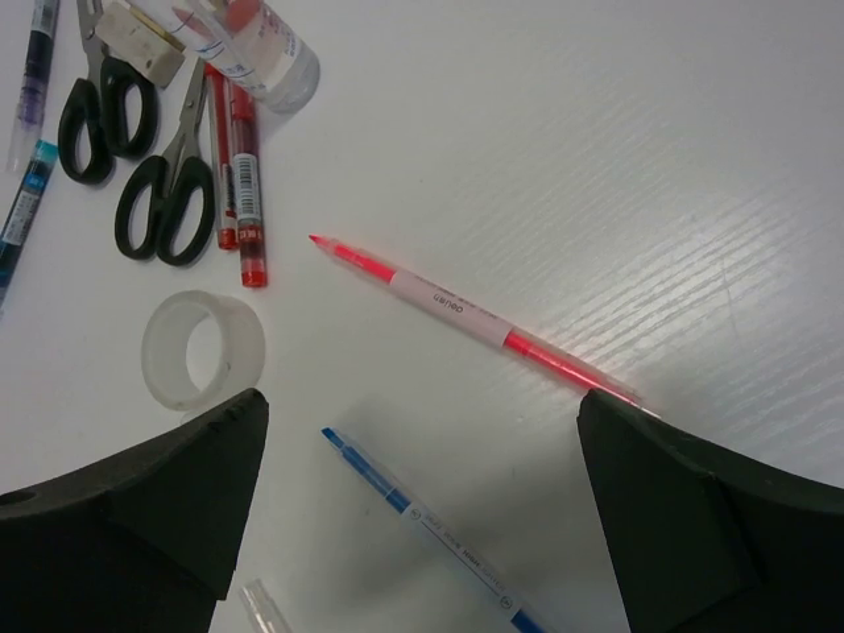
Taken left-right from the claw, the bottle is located 65 mm left.
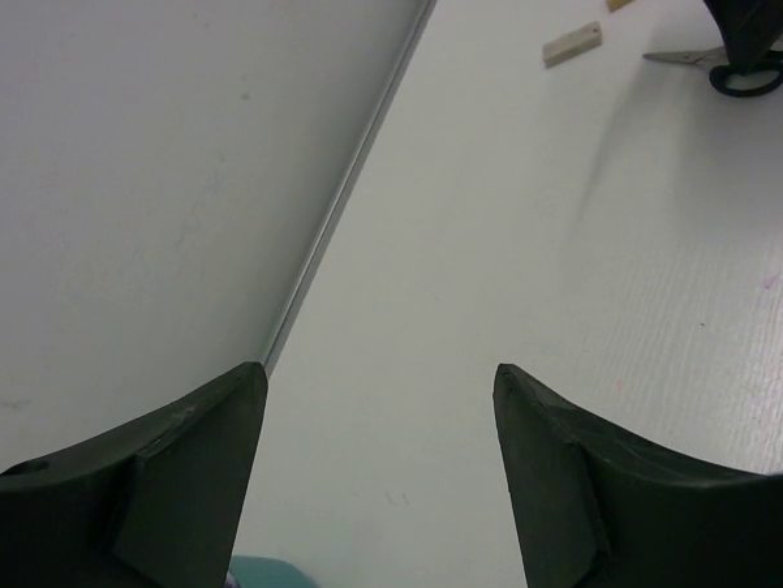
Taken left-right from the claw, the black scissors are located 253 mm right.
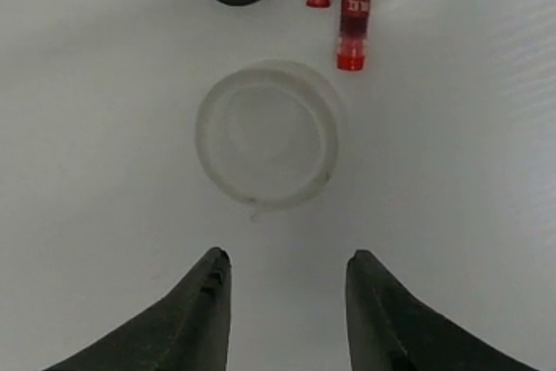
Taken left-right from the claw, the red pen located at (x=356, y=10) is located 22 mm right.
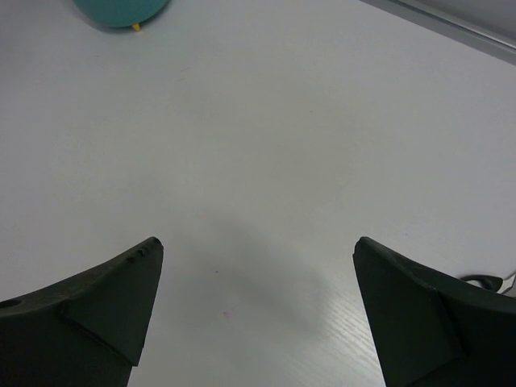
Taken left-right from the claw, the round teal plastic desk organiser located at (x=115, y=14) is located 185 mm left.
